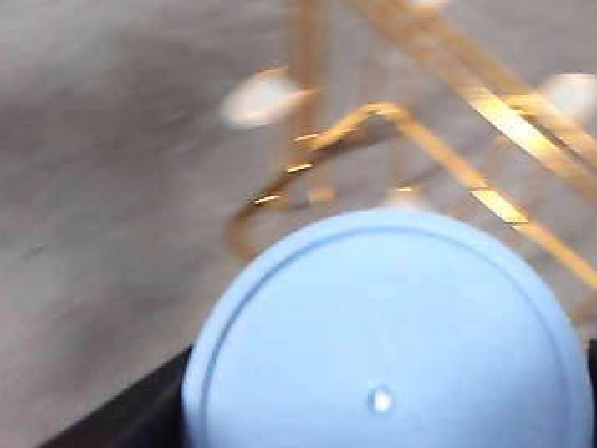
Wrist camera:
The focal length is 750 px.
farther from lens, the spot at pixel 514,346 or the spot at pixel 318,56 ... the spot at pixel 318,56
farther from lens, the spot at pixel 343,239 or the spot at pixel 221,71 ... the spot at pixel 221,71
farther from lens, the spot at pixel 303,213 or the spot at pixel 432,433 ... the spot at pixel 303,213
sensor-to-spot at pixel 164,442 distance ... 11 cm
